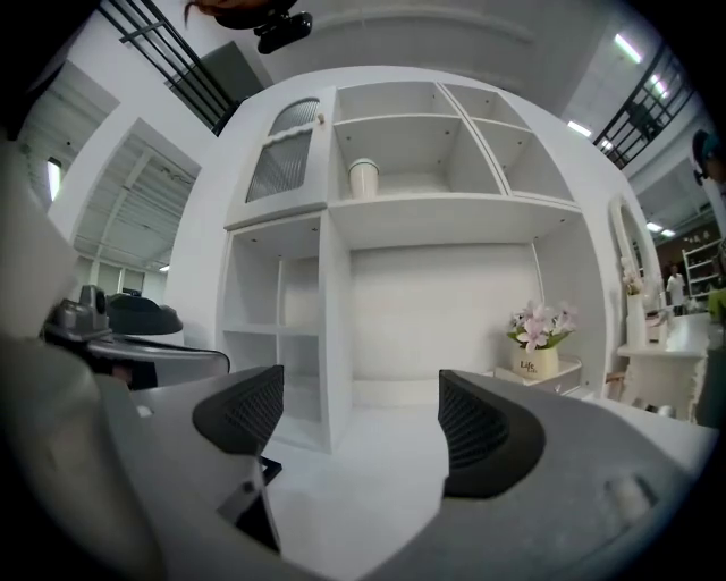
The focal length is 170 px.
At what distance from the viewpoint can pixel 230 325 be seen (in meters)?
0.362

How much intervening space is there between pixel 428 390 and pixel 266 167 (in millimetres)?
799

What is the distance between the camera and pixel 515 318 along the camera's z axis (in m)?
0.365

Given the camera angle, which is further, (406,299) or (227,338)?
(406,299)

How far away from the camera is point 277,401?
0.249 ft

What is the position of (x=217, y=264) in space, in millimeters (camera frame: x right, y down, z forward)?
(-732, -113, 730)

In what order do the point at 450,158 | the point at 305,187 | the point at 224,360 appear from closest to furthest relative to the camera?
1. the point at 224,360
2. the point at 305,187
3. the point at 450,158

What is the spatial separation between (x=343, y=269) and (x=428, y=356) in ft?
1.193

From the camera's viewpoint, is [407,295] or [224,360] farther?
[407,295]

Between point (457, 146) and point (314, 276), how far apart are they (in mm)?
650

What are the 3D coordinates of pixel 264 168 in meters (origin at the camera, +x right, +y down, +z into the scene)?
(-0.269, -0.335, 0.392)

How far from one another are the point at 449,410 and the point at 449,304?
49.3 centimetres

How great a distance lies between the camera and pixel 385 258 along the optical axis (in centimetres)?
56.1

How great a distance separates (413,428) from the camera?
13.02 inches

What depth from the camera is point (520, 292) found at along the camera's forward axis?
1.503 feet

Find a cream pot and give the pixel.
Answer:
(535,362)

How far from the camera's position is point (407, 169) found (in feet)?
1.869

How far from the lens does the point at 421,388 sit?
17.61 inches
